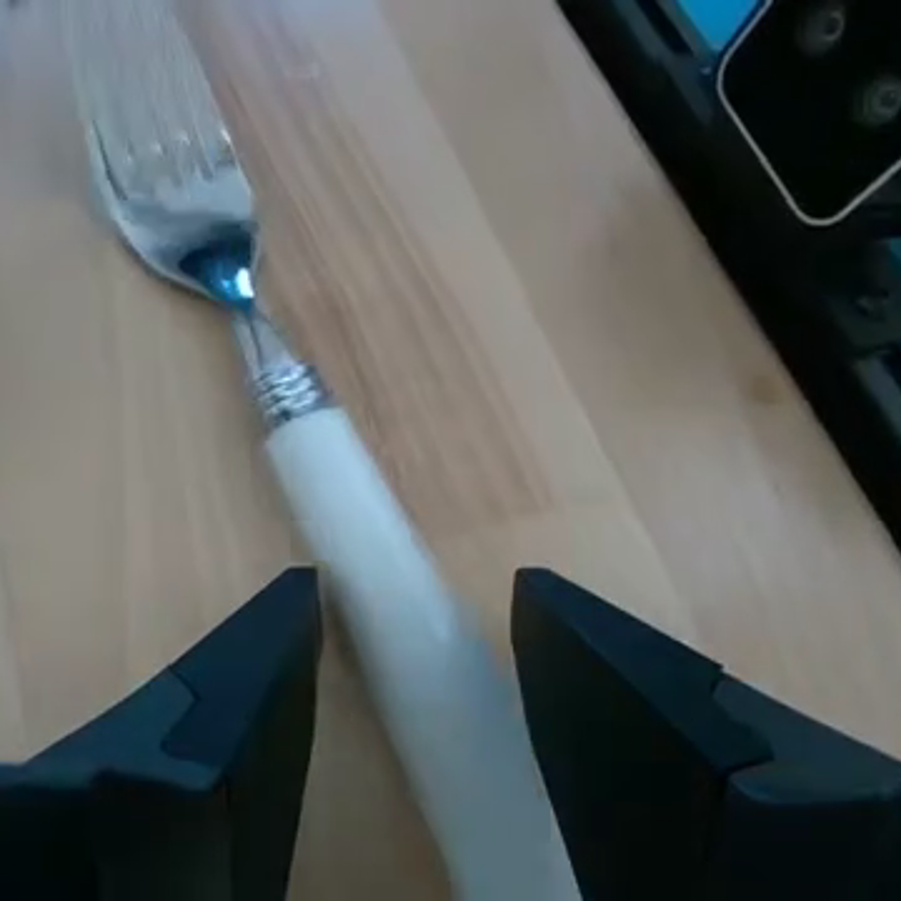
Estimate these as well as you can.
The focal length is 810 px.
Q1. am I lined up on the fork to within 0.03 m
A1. no

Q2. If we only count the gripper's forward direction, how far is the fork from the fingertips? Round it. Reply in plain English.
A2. The remaining forward travel before the fingers are even with the fork is 0.05 m.

